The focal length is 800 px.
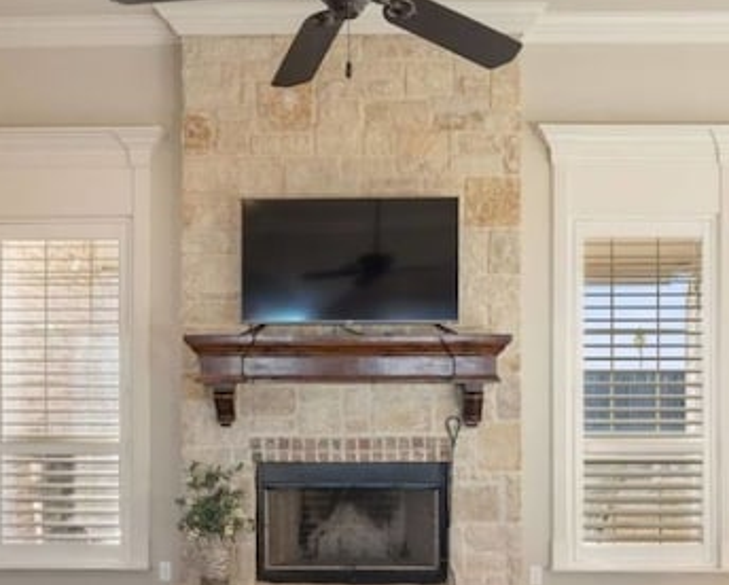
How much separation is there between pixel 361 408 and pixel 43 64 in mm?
2853

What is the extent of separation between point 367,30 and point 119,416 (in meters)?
2.69

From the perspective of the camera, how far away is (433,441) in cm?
459

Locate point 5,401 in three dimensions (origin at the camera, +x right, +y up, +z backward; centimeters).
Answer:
(-218, -67, -479)

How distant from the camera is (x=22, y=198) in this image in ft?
16.1

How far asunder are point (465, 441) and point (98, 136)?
112 inches

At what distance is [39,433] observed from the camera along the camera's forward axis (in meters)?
4.76

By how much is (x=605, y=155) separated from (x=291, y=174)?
1.86 m

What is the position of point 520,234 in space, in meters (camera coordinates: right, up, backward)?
(0.91, 0.32, -4.76)

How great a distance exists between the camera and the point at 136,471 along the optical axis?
4.70 metres

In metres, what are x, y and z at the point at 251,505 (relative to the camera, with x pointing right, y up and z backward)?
(-0.66, -1.25, -4.56)

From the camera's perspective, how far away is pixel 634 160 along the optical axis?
492cm

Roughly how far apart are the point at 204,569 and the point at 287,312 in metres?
1.52

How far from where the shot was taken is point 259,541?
14.9 ft

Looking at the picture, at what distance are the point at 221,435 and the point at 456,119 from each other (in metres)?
2.29

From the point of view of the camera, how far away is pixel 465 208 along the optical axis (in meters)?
4.73

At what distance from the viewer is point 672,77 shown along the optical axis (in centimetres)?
502

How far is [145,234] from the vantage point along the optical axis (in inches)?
192
